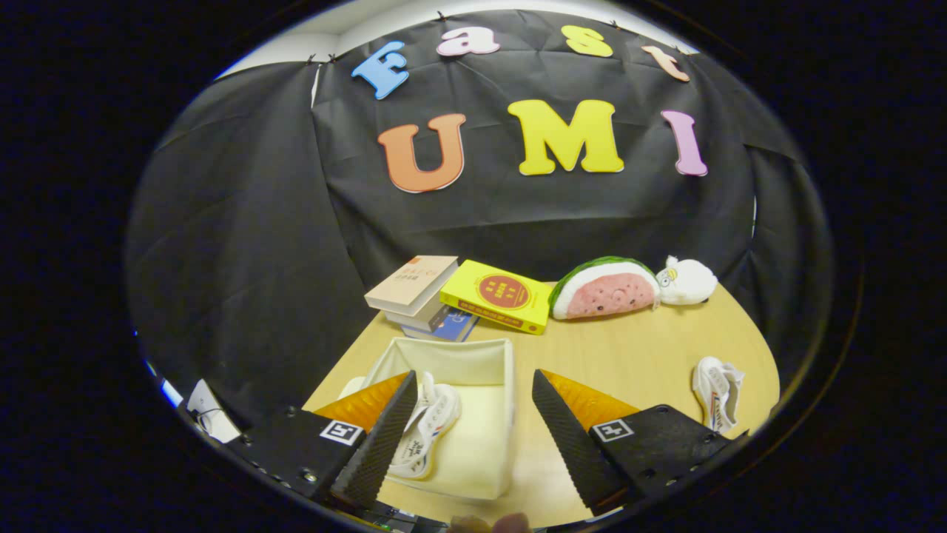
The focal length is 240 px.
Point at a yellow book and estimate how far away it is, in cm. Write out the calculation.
Position in the image: (498, 295)
Edges: (449, 279), (548, 312)
Size in the image = sqrt((548 - 449)^2 + (312 - 279)^2) = 104 px
Actual size: about 26.4 cm
Distance from the camera = focal length * actual size / size in the image = 240 * 26.4 / 104 = 60.9 cm
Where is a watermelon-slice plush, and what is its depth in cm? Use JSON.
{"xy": [610, 286], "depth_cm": 50.0}
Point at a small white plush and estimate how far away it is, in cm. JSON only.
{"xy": [675, 278], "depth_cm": 48.1}
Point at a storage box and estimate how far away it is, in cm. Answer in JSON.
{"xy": [468, 365], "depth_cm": 36.2}
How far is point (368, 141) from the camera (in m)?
0.708
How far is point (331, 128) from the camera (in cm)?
64.1
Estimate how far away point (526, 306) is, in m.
0.555
